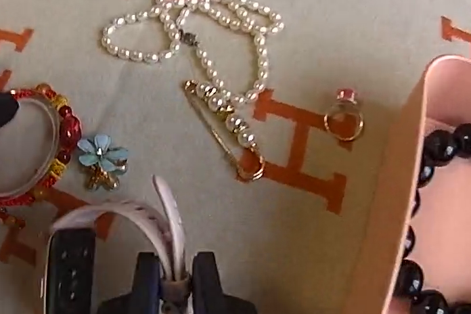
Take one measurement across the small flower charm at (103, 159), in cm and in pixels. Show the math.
True span ≈ 2.2 cm
Edges: (103, 134), (103, 186)
Span in pixels = 186 - 134 = 52 px
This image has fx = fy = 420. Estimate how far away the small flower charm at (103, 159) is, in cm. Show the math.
Distance = focal length × true span / span in pixels = 420 × 2.2 / 52 = 17.8 cm
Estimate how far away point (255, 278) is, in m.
0.15
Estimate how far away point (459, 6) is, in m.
0.18
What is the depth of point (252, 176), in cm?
16.5
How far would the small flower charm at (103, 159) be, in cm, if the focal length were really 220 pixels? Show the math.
Distance = focal length × true span / span in pixels = 220 × 2.2 / 52 = 9.3 cm
